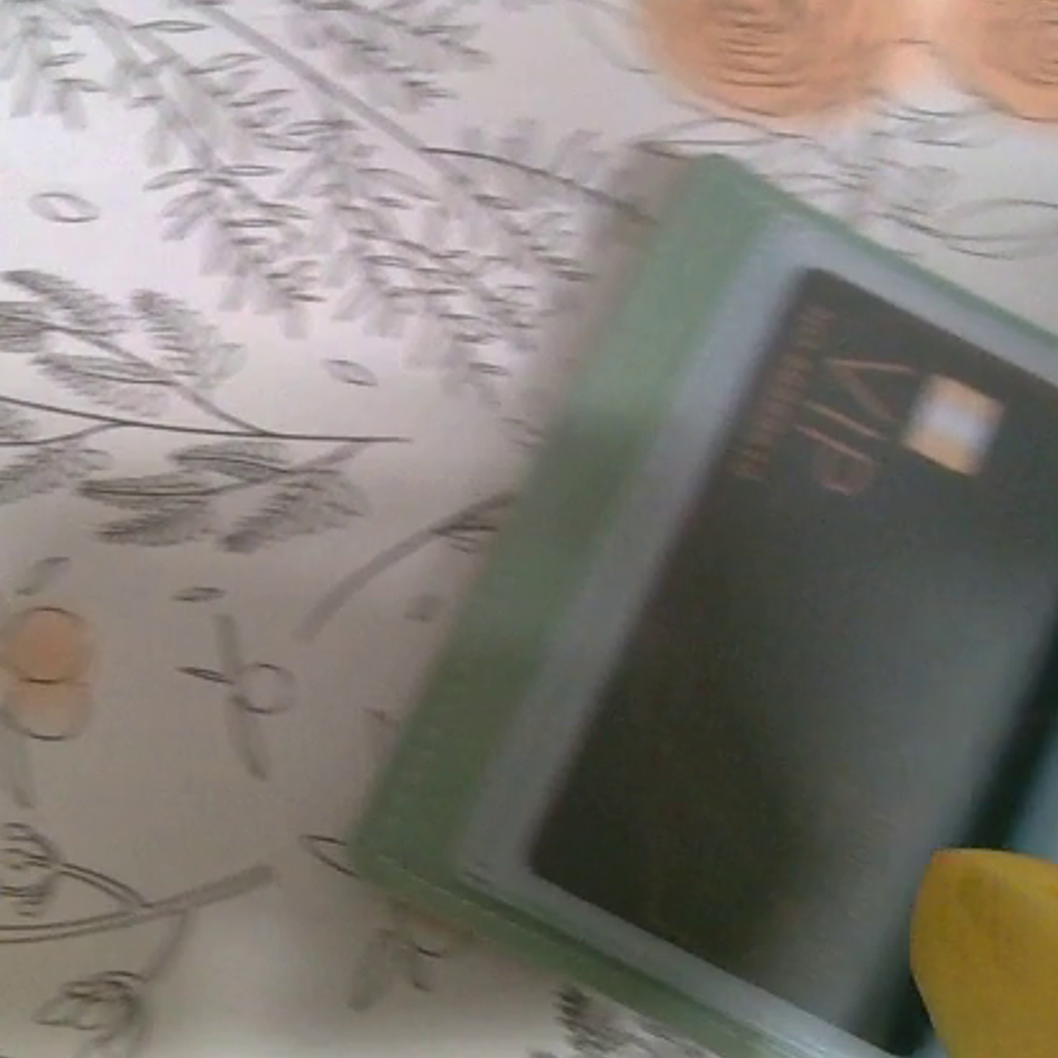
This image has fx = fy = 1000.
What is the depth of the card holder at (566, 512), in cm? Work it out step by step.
Actual size: about 10.7 cm
Opposite edges: (647, 1012), (984, 304)
Size in the image = sqrt((984 - 647)^2 + (1012 - 304)^2) = 784 px
Depth = focal length * actual size / size in the image = 1000 * 10.7 / 784 = 13.6 cm
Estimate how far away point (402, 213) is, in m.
0.140
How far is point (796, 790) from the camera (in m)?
0.129
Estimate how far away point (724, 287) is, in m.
0.139
